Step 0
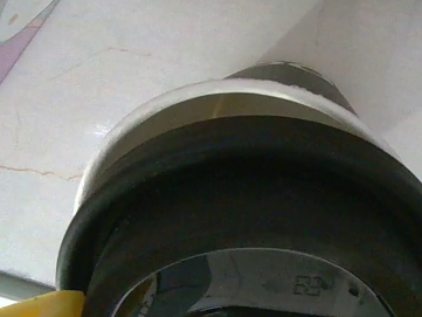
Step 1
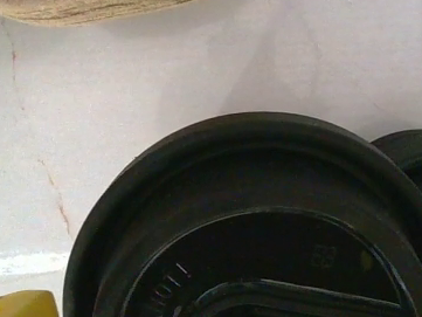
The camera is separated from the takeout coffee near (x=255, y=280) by 87 millimetres.
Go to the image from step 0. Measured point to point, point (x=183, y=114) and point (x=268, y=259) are 39 millimetres apart.
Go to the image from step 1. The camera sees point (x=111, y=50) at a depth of 202 millimetres.
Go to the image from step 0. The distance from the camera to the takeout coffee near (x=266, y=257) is 82 millimetres.
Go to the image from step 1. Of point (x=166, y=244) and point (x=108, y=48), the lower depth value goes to point (x=166, y=244).
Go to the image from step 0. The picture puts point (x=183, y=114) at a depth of 105 millimetres.
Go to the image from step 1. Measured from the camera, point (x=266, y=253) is 86 millimetres away.
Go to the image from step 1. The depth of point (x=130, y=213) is 100 millimetres.
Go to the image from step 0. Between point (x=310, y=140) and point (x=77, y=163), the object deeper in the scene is point (x=77, y=163).
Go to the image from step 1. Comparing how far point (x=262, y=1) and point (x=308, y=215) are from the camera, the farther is point (x=262, y=1).
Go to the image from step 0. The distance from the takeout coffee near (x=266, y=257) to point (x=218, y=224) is 12 millimetres.
